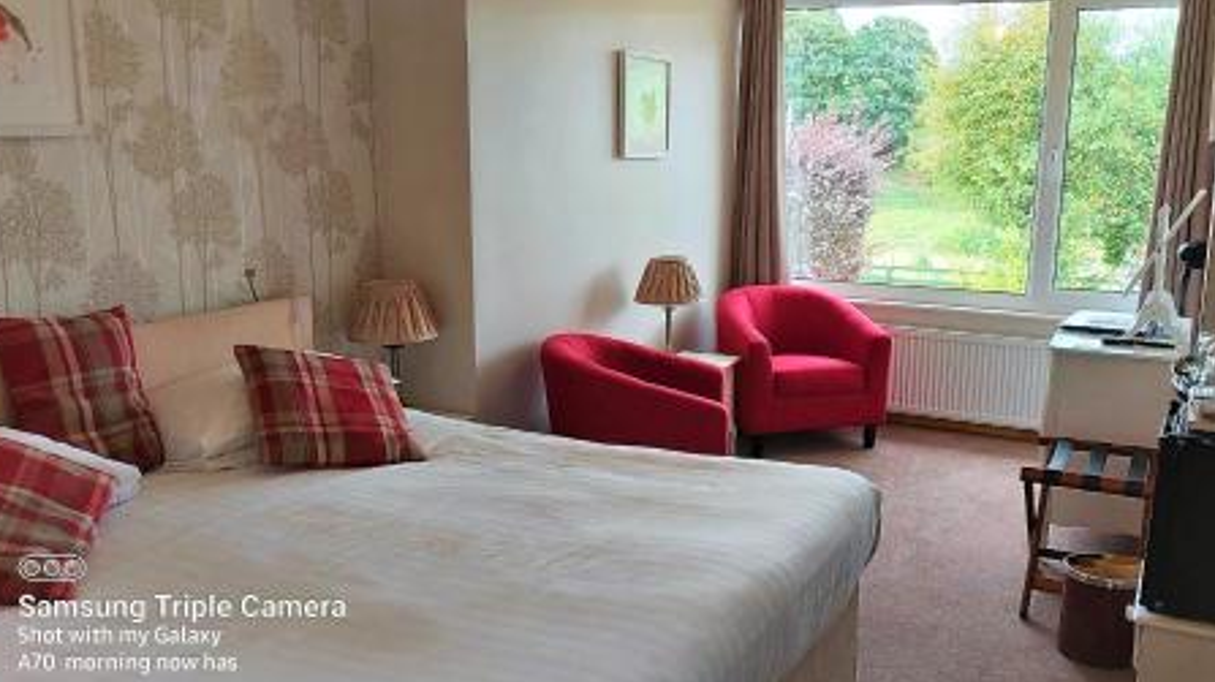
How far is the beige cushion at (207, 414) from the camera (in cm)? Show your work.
Edges: (192, 374), (217, 467)
True span ≈ 26.8 cm
Span in the image = √((217 − 192)² + (467 − 374)²) = 96 px
Focal length ≈ 1090 px
Depth = focal length × true span / span in the image = 1090 × 26.8 / 96 = 304.3 cm
